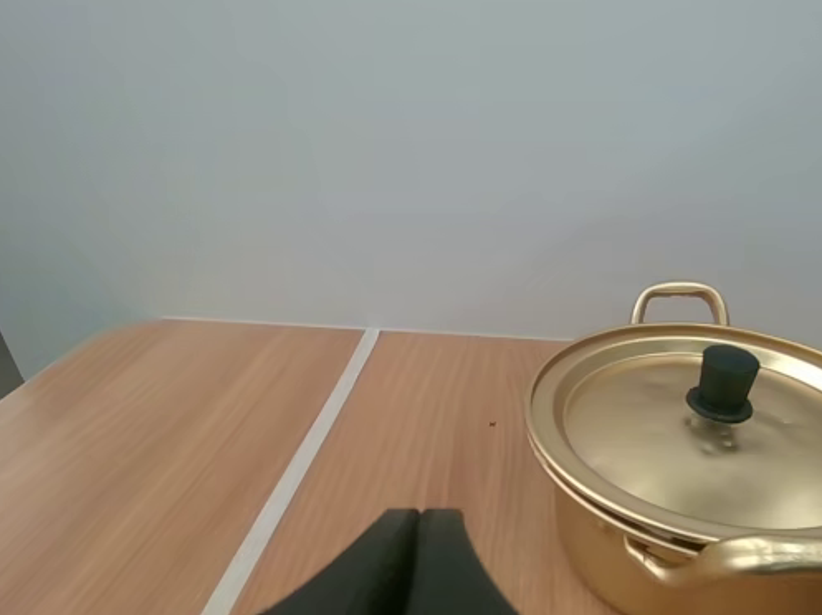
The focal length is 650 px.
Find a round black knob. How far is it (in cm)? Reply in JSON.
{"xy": [731, 367], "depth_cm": 26.1}
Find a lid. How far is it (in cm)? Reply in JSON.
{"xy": [774, 438], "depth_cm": 26.2}
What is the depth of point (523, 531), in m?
0.319
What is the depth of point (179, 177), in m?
0.464
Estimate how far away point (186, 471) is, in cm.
35.5
